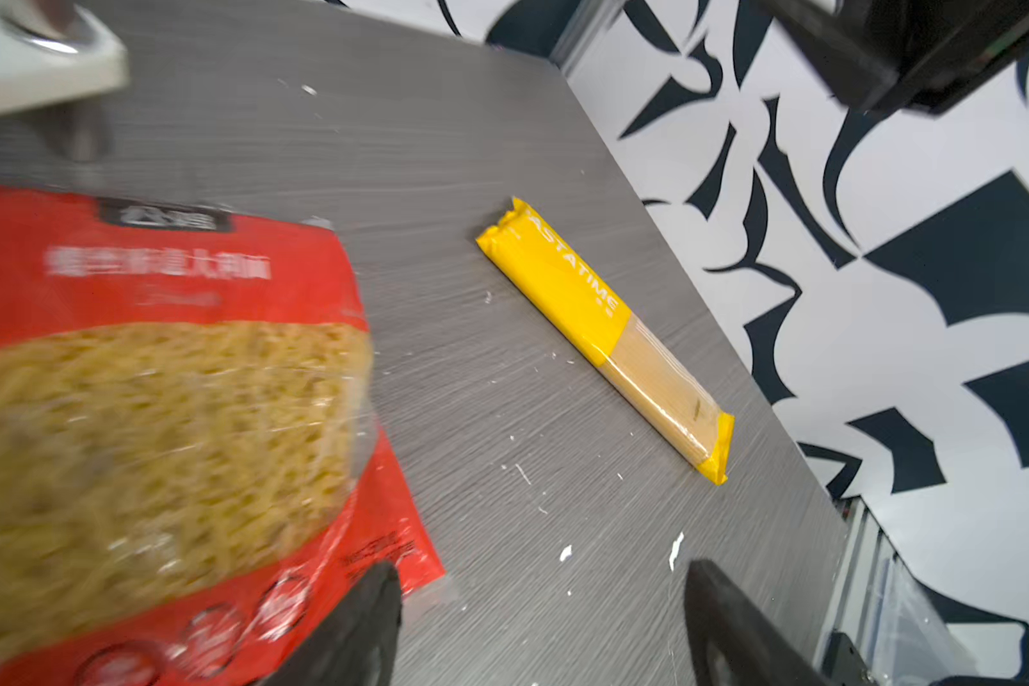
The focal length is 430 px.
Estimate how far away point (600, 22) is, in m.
0.643
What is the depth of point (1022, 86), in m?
0.398
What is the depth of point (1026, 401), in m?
0.449
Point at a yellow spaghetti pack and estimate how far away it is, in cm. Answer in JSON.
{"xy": [526, 248], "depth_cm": 37.0}
